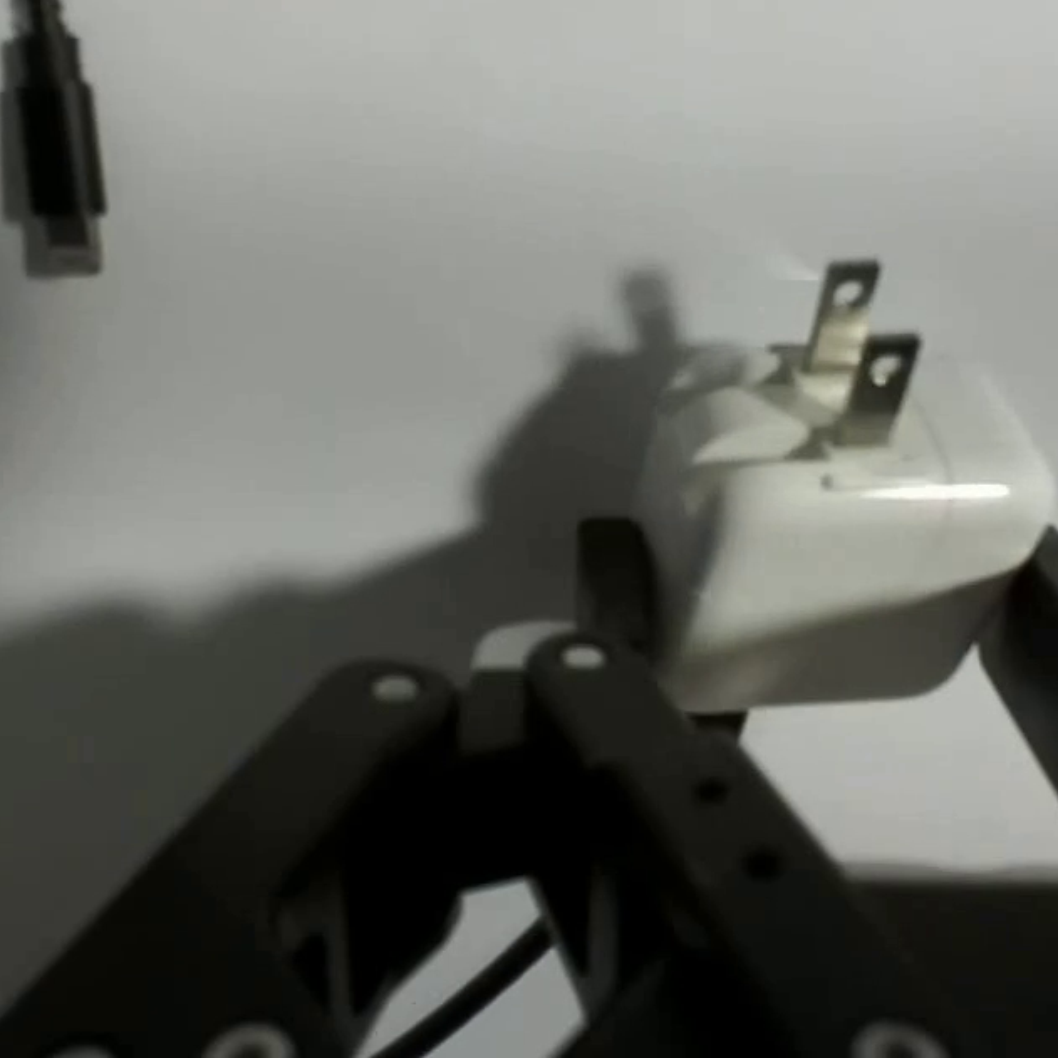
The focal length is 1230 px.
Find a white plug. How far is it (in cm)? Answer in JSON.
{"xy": [845, 477], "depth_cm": 14.3}
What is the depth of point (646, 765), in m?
0.10
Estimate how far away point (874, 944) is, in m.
0.08
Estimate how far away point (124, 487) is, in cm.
15.7
